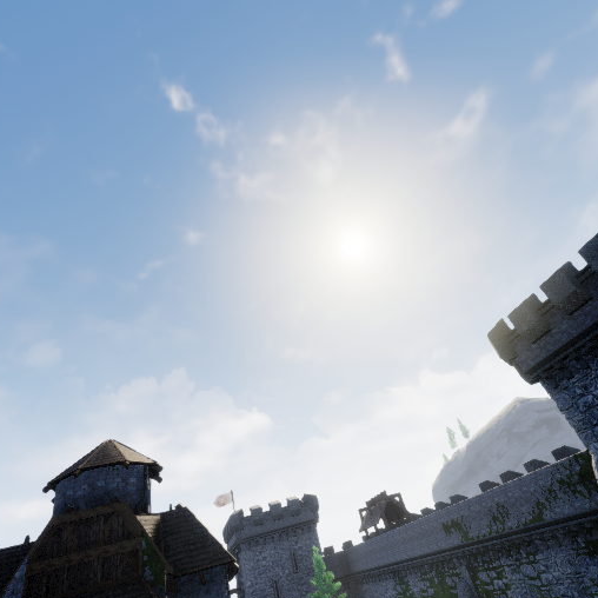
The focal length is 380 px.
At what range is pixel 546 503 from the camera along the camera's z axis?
2451 cm

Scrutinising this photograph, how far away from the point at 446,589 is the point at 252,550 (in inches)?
937

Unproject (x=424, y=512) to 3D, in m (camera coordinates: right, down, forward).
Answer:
(13.35, 22.76, 43.12)

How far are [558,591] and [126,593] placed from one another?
25.1m

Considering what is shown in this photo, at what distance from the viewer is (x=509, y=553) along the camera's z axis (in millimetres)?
28207

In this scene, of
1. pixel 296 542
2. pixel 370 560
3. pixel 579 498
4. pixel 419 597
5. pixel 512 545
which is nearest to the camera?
pixel 579 498

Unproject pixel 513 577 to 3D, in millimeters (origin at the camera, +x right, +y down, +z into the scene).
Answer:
(14642, 18924, 28039)

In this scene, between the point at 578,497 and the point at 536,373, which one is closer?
the point at 536,373

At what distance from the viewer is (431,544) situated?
35.4 meters

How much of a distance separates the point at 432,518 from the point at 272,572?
78.7 ft

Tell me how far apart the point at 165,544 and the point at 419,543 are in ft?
86.4

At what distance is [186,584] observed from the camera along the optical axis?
19.5 metres

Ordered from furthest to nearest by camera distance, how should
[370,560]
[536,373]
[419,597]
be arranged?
1. [370,560]
2. [419,597]
3. [536,373]

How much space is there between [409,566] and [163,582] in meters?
31.8

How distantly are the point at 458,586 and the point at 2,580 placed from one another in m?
31.9

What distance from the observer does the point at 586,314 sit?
59.2 ft

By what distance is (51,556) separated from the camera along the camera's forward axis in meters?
16.5

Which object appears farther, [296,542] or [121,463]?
[296,542]

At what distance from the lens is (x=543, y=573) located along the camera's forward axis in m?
25.9

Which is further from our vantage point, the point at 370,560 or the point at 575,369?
the point at 370,560

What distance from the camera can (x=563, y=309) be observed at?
61.1 feet

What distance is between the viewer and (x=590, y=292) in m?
17.8

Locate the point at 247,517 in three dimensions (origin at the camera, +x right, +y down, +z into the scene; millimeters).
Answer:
(-6782, 27608, 50213)
